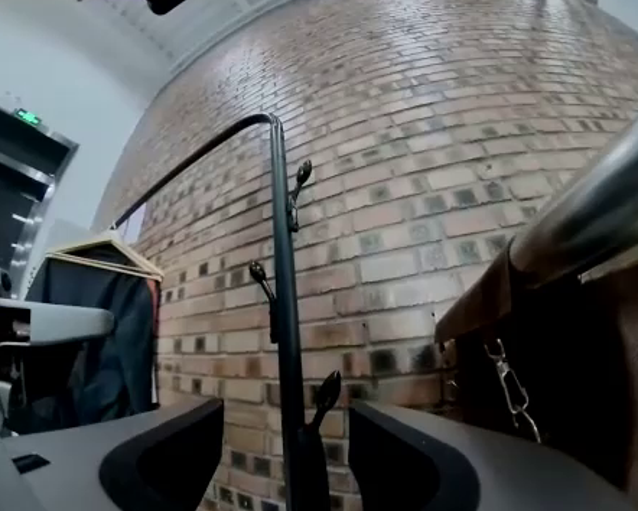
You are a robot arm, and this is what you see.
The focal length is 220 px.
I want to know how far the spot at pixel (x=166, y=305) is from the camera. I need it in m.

0.659 metres

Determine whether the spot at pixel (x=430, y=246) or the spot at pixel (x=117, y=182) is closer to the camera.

The spot at pixel (x=430, y=246)

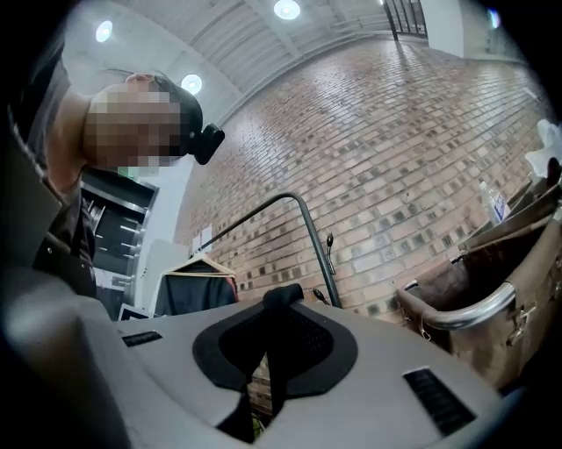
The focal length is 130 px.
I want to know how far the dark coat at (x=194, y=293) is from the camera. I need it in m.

0.651 metres

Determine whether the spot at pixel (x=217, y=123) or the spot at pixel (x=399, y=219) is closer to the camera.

The spot at pixel (x=399, y=219)

